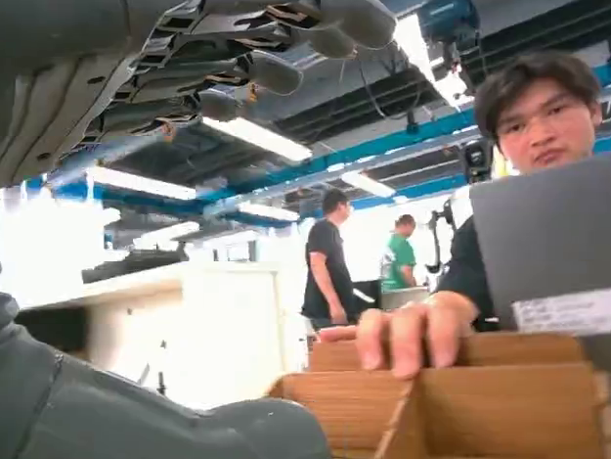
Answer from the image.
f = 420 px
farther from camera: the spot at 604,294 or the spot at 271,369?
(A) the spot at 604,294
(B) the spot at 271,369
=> (B) the spot at 271,369
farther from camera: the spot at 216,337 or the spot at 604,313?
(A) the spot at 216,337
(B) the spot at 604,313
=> (A) the spot at 216,337
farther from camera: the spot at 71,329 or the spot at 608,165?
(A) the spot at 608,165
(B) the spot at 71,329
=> (B) the spot at 71,329
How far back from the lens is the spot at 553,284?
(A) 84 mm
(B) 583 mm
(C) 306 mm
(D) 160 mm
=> (C) 306 mm
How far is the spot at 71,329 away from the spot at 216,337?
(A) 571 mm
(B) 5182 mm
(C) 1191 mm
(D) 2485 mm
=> (A) 571 mm
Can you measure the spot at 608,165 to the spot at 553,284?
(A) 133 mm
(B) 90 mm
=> (B) 90 mm
